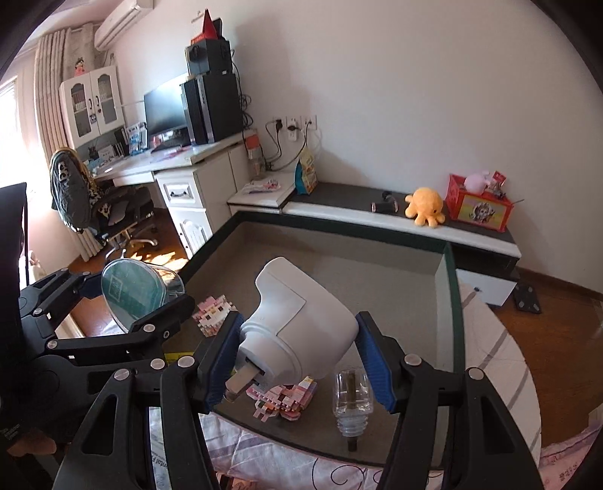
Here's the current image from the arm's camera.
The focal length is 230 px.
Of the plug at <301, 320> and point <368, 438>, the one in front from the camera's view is the plug at <301, 320>.
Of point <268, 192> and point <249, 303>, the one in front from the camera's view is point <249, 303>.
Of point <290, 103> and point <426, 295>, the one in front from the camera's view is point <426, 295>.
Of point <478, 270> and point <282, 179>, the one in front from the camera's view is point <478, 270>.
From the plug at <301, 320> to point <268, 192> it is 1.096 m.
